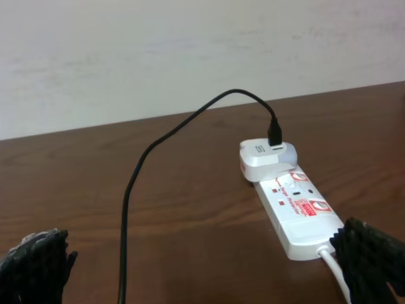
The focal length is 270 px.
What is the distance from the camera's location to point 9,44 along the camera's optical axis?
1.674 feet

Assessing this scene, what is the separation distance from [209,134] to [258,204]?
0.209 meters

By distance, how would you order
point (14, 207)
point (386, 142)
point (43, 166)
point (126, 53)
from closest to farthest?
point (14, 207) < point (386, 142) < point (43, 166) < point (126, 53)

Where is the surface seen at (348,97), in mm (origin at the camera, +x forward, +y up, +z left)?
(600, 118, -317)

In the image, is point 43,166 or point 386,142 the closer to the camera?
point 386,142

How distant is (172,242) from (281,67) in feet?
1.499

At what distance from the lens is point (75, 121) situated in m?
0.605

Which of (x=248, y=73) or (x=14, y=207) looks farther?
(x=248, y=73)

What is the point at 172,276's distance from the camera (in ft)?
0.894

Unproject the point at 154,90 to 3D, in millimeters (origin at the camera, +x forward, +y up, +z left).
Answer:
(593, 133, 104)

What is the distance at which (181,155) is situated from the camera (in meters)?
0.465

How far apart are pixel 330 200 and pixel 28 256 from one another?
13.39 inches

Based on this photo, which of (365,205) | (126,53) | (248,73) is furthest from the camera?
(248,73)

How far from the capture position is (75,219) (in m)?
0.358

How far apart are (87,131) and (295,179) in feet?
1.496

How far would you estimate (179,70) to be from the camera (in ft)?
1.898

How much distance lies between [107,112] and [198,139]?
0.236 metres

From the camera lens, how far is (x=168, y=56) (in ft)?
1.840

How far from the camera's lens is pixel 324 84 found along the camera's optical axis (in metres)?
0.631

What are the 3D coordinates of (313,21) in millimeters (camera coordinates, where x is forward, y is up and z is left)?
(559, 265, -225)

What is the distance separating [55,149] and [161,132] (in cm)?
21.8

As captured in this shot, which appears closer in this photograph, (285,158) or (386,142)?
(285,158)

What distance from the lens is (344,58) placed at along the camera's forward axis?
604 mm
